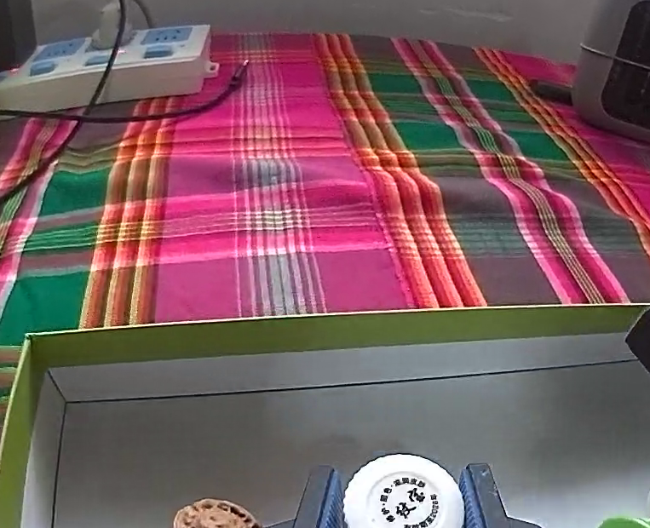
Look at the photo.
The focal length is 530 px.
the camera and the surface at x=455, y=511 less than 7 centimetres apart?
=> Nope.
please estimate depth for the plaid tablecloth near x=314, y=195
=> 24.3 centimetres.
Let me know the depth of the surface at x=632, y=451.
=> 15.4 centimetres.
Give the depth of the surface at x=439, y=60 relative to the camera.
=> 40.4 centimetres.
Estimate depth: the small white-capped jar near x=401, y=525.
=> 9.8 centimetres.
Need the closer of the green-rimmed box near x=314, y=327 and the surface at x=394, y=305 to the camera.
=> The green-rimmed box near x=314, y=327.
What's the range from the camera to the surface at x=276, y=2?
=> 47.2 centimetres.
how far away is the surface at x=41, y=110 from the camera in this shot
=> 29.9 centimetres.
